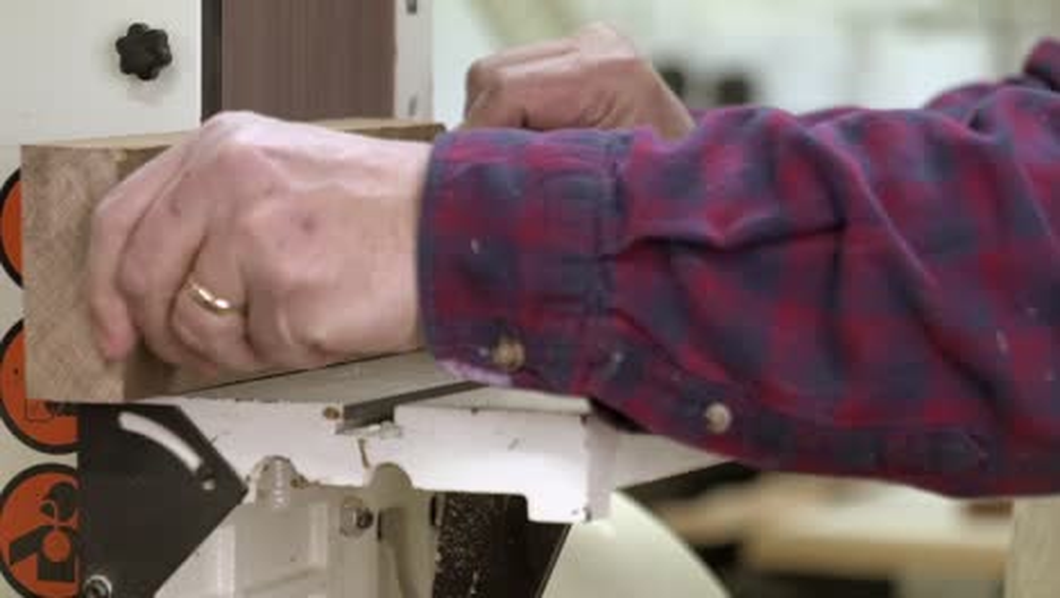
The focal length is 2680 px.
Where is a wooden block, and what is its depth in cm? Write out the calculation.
Pixel: (64, 266)
Opposite edges: (28, 388), (331, 121)
Span in the image = √((331 − 28)² + (388 − 121)²) = 404 px
Actual span ≈ 14.5 cm
Depth = focal length × actual span / span in the image = 2680 × 14.5 / 404 = 96.2 cm
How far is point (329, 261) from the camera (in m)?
0.889
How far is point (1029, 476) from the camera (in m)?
0.865
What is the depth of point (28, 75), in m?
1.075
